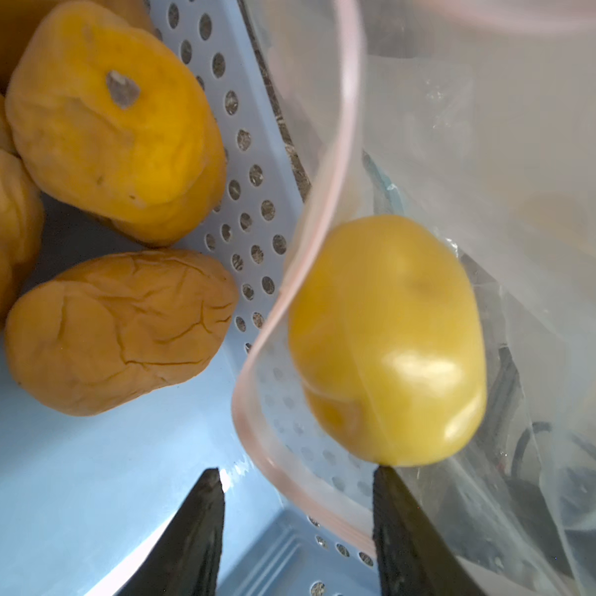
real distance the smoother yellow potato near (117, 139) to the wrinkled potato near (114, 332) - 0.056 m
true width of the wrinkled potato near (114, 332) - 0.048 m
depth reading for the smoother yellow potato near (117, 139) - 0.092 m
